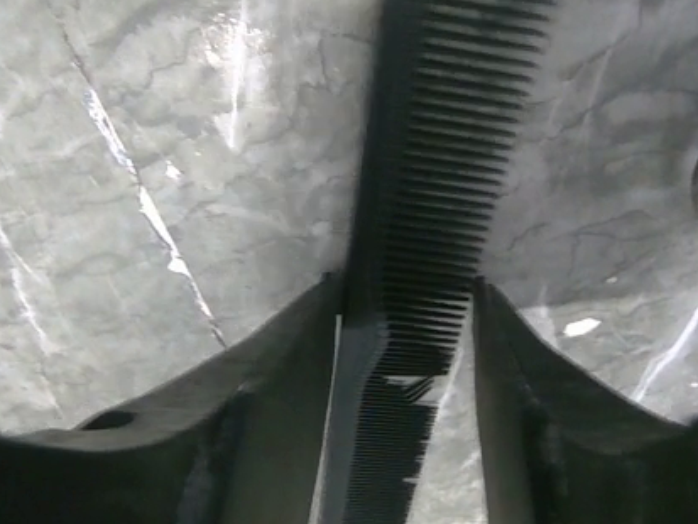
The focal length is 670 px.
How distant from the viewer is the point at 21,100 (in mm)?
127

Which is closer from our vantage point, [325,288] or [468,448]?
[325,288]

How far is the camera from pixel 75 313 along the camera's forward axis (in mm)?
163

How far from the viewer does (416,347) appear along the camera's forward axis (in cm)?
15.7

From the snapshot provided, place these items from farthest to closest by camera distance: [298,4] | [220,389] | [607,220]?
[607,220] > [298,4] > [220,389]

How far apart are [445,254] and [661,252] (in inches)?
1.85

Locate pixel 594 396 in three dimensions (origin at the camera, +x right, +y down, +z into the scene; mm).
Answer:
(31, 17, 81)

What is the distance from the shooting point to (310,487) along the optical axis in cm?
11.2

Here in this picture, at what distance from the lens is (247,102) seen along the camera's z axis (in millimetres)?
123

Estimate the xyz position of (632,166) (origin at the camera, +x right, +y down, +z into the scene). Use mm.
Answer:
(56, -19, 124)

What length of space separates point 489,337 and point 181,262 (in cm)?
7.3

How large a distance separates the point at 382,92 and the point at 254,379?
56 millimetres

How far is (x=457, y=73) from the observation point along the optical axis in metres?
0.114

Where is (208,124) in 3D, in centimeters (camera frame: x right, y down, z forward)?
(-2.6, -2.6, 12.7)

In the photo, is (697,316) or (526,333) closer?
(526,333)

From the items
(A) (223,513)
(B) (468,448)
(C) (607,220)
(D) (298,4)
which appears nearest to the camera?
(A) (223,513)

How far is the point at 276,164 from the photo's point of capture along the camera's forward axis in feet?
0.431

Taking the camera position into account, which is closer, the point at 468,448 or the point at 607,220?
the point at 607,220

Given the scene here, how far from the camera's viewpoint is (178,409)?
0.081 meters

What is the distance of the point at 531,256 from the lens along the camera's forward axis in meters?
0.140

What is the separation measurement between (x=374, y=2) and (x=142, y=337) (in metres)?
0.099

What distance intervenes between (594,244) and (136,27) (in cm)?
9.8
